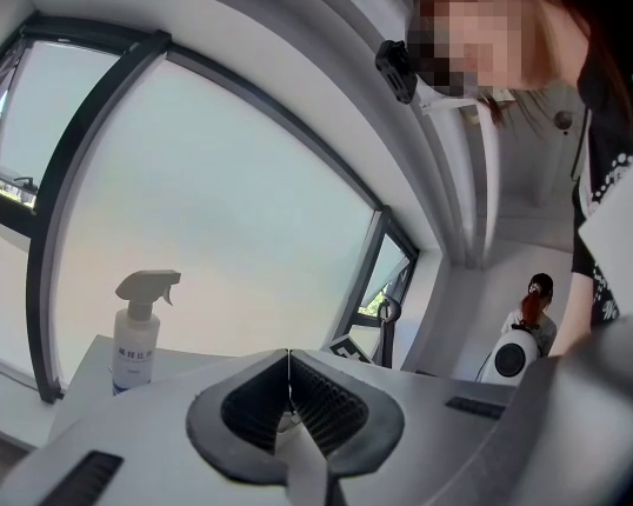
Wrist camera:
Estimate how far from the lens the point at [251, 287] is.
0.817 m
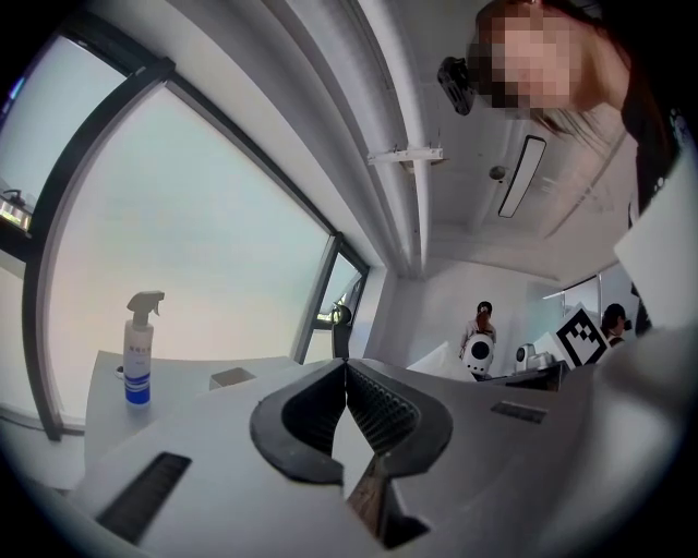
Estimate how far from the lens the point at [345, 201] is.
1.032 m
